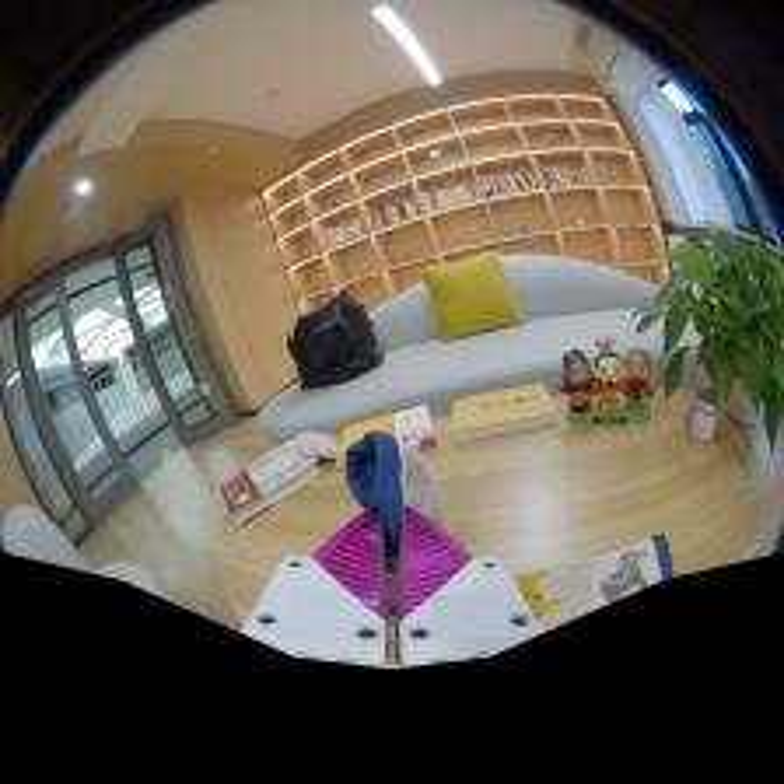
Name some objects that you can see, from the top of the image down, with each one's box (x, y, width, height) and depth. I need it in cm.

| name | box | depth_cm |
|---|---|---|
| wooden bookshelf | [262, 94, 406, 218] | 211.5 |
| yellow pillow | [420, 252, 105, 88] | 132.8 |
| grey sofa | [259, 256, 403, 188] | 127.3 |
| black bag | [287, 290, 95, 98] | 119.5 |
| colorful figurine | [595, 340, 28, 73] | 43.4 |
| colorful figurine | [623, 346, 35, 74] | 39.6 |
| colorful figurine | [556, 350, 39, 63] | 46.9 |
| yellow book | [452, 385, 104, 56] | 56.3 |
| yellow book | [336, 406, 98, 63] | 64.7 |

